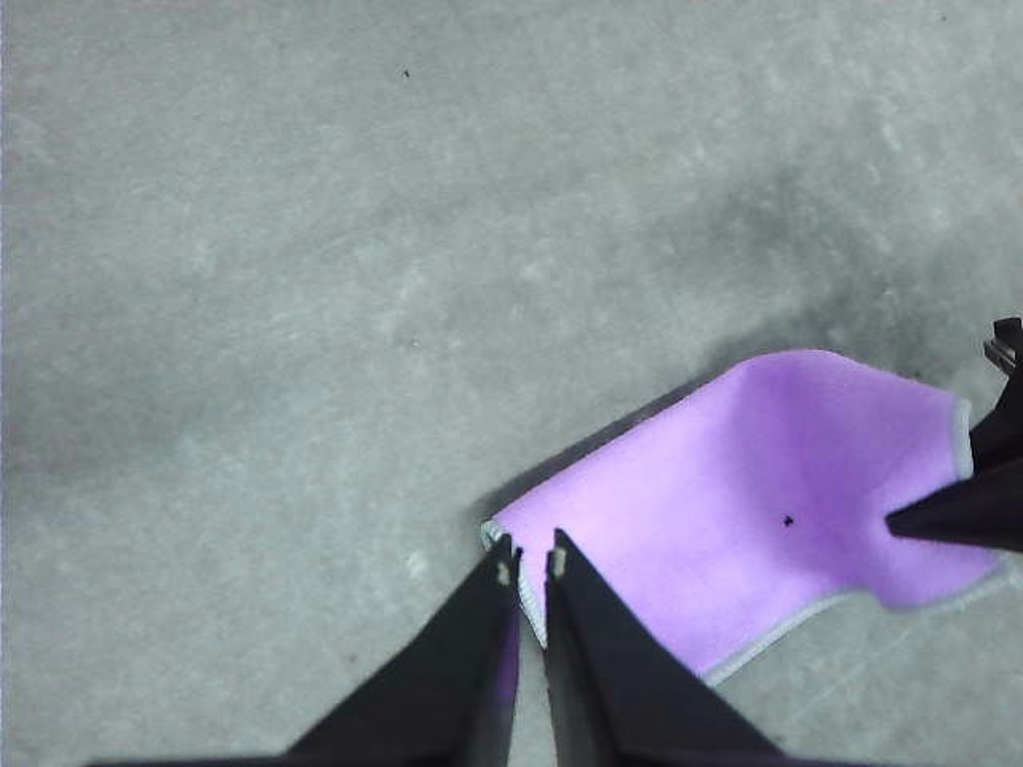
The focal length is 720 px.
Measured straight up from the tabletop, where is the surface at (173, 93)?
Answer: Around 0.0 centimeters.
